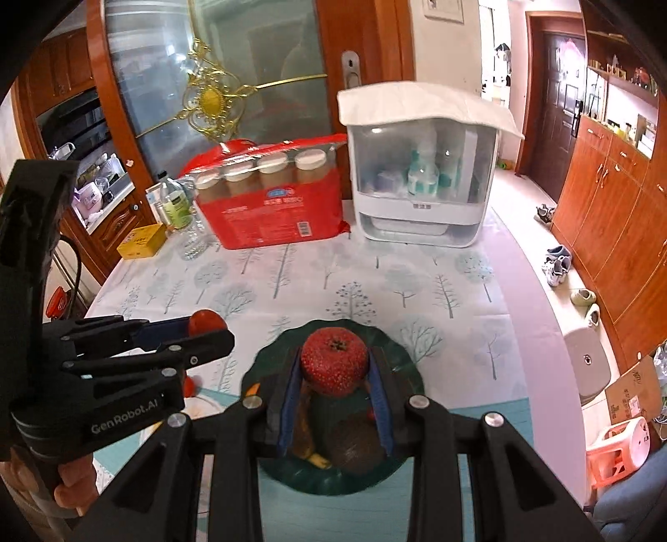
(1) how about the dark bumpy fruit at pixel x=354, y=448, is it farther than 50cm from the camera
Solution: No
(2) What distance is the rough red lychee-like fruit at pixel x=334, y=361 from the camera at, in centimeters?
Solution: ~10.3cm
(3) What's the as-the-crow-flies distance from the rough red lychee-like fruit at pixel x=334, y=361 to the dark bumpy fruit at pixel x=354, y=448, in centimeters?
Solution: ~18.2cm
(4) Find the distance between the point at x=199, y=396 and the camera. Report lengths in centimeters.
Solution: ~33.0cm
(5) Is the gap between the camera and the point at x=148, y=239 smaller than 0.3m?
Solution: No
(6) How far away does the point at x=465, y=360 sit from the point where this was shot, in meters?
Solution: ~0.322m
